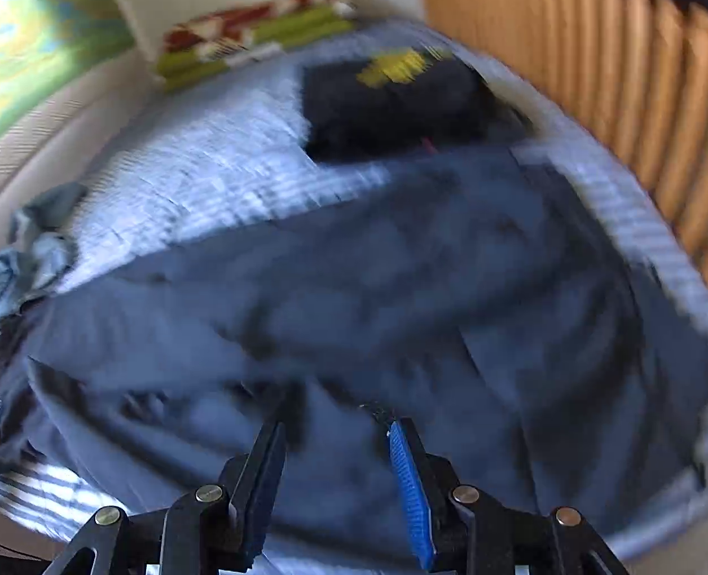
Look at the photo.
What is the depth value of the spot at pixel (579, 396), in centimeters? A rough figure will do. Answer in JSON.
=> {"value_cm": 18}
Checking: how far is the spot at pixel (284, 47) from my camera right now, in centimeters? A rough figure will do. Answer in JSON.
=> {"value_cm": 120}
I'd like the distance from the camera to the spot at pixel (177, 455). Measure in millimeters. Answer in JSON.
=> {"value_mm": 217}
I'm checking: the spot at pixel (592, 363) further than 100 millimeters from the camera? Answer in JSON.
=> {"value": true}
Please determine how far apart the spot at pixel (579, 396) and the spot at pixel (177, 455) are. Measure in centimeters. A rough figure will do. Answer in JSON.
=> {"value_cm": 29}
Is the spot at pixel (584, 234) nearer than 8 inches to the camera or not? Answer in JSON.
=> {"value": false}
